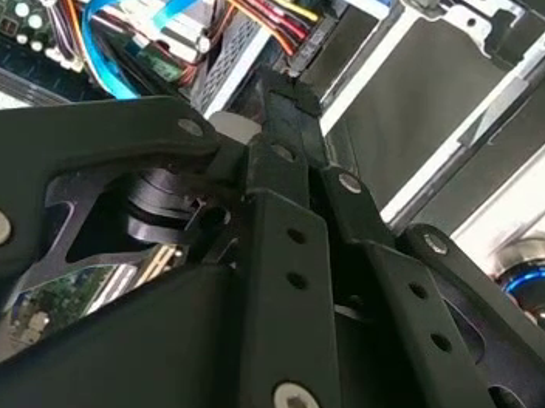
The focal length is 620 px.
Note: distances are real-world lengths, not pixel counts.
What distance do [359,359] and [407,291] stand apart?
1.4 centimetres

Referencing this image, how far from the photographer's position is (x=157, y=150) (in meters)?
0.104

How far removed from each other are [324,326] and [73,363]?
3.0 centimetres

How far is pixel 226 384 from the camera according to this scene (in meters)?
0.068

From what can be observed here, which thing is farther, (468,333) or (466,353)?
(468,333)

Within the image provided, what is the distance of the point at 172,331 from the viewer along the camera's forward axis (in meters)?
0.075

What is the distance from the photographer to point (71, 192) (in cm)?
9.3

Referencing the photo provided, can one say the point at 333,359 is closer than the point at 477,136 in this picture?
Yes

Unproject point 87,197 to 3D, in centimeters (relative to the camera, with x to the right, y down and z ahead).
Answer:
(-3.0, -0.1, 9.8)

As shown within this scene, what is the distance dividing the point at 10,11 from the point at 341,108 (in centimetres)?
22.2

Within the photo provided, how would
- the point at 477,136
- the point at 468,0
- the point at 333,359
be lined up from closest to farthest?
1. the point at 333,359
2. the point at 468,0
3. the point at 477,136

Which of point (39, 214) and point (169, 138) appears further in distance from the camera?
point (169, 138)

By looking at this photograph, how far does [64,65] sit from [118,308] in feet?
0.994

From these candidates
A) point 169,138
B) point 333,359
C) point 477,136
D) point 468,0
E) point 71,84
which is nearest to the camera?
point 333,359

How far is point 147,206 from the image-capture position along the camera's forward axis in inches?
4.38

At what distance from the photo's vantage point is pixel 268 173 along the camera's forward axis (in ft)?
0.384

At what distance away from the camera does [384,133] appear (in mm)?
326

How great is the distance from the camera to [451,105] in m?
0.270

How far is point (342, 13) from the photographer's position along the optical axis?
210 mm

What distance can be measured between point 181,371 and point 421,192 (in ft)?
0.610

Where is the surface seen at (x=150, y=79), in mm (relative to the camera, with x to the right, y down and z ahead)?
(-64, -66, 317)

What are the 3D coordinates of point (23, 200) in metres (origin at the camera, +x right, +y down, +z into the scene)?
(-0.031, 0.000, 0.076)

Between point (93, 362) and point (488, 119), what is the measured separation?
190mm
